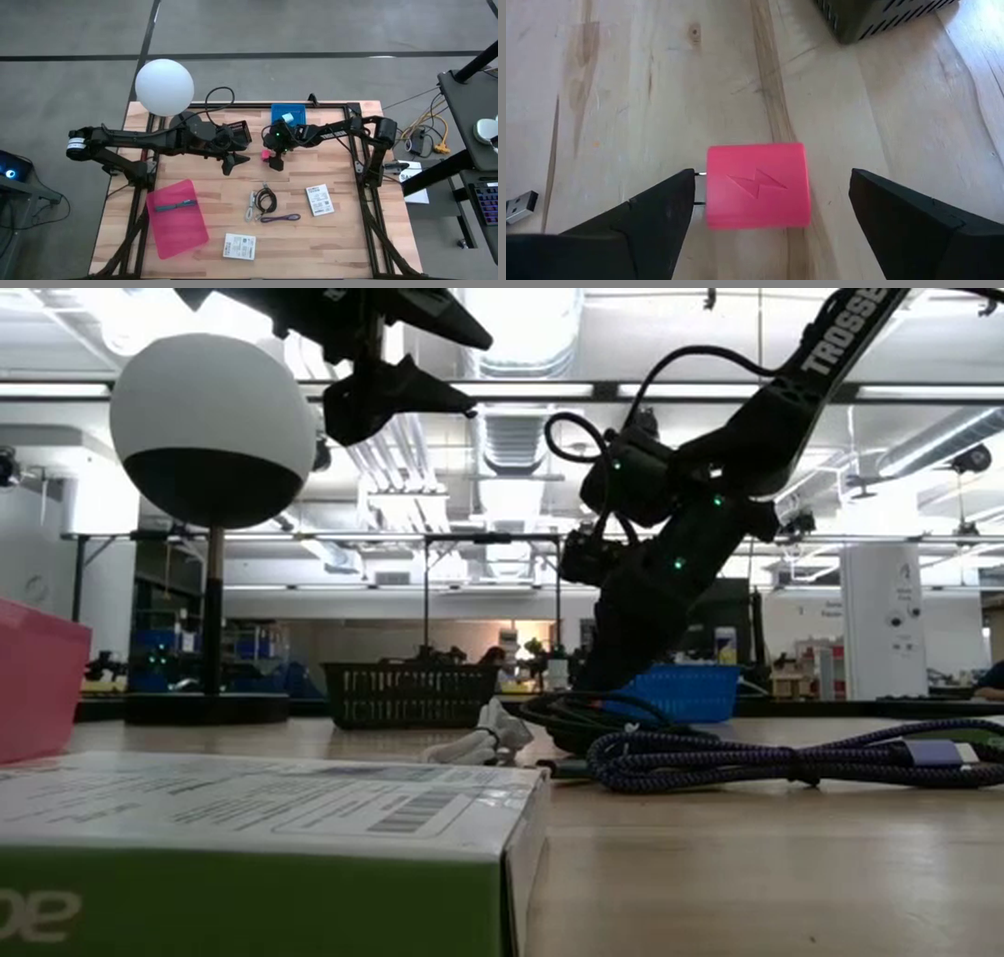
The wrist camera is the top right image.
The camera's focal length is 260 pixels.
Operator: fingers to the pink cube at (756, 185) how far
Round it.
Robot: roughly 2 centimeters
